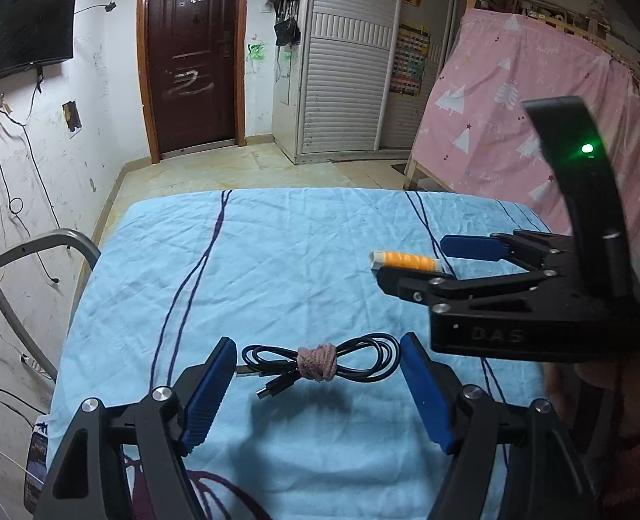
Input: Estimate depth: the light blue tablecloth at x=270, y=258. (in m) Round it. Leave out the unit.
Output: 0.20
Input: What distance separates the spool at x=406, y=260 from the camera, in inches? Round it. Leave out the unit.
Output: 8
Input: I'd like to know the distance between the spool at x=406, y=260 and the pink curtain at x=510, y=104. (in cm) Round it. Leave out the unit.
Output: 155
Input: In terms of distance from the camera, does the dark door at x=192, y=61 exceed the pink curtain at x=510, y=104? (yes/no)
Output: Yes.
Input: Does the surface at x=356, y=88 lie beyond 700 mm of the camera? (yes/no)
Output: Yes.
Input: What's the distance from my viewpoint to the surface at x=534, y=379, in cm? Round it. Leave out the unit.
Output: 14
